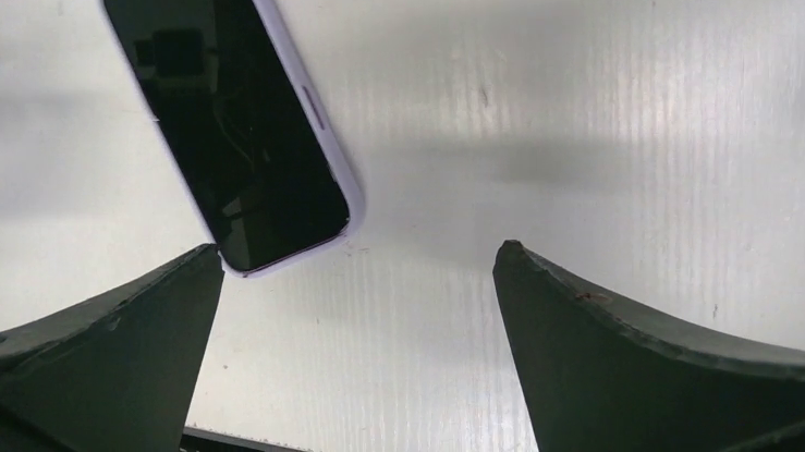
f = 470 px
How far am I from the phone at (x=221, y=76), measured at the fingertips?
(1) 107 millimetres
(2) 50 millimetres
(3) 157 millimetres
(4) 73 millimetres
(1) 107 millimetres

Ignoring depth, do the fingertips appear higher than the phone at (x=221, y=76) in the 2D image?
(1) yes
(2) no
(2) no

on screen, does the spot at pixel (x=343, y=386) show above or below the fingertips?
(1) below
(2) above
(1) below

